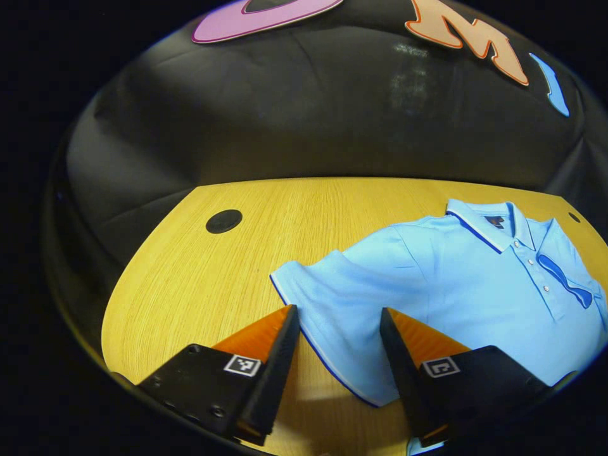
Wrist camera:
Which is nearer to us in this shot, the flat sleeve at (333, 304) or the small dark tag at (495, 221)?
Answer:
the flat sleeve
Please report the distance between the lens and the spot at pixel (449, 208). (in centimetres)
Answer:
22.9 centimetres
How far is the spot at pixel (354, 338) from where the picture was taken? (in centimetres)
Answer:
12.8 centimetres
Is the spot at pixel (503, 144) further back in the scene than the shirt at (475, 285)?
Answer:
yes
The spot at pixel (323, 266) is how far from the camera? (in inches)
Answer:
7.2 inches
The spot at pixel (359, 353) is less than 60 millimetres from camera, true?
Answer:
no
